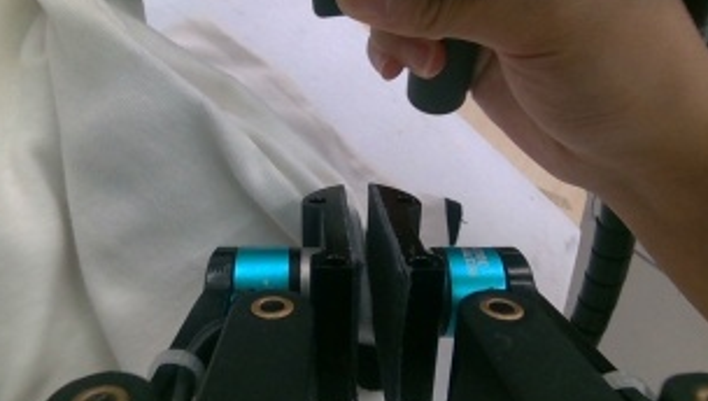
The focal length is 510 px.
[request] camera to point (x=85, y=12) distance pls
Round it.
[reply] ~16 centimeters
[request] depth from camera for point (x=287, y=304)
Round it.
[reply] ~7 centimeters
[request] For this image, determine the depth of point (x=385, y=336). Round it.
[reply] ~10 centimeters
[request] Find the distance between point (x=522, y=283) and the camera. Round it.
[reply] ~9 centimeters
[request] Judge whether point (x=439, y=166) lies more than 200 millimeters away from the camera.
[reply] yes
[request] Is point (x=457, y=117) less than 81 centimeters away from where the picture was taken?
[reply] yes
